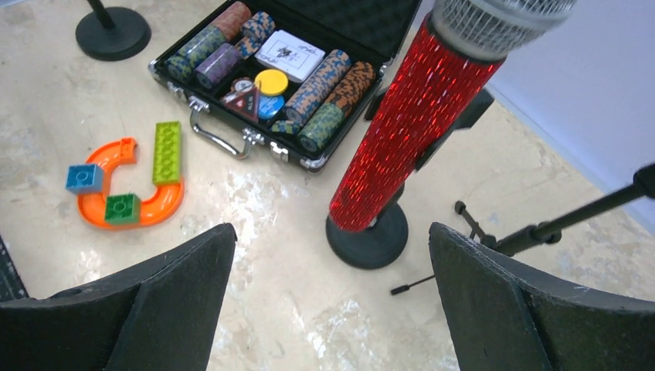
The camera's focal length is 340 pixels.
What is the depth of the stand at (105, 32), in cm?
52.9
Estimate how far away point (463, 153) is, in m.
0.522
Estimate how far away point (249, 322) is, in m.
0.393
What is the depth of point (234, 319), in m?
0.393
